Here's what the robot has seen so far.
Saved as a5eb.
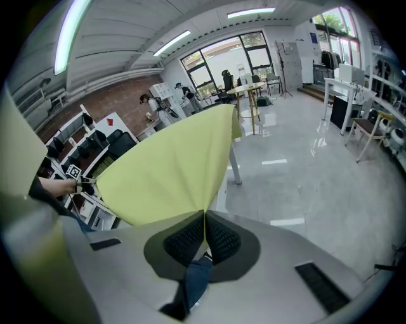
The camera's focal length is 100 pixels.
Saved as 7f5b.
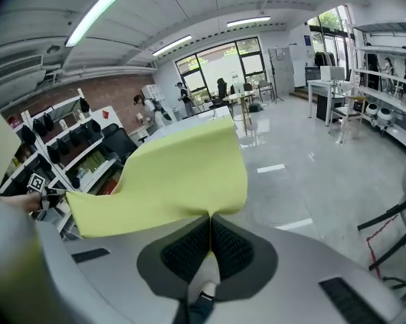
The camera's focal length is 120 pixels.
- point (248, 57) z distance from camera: 3.35 m
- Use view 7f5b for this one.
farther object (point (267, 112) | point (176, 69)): point (176, 69)
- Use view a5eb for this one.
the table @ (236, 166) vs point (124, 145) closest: the table @ (236, 166)
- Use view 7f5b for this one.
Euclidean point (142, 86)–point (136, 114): 1.28 m
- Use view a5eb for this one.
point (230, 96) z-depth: 2.26 m
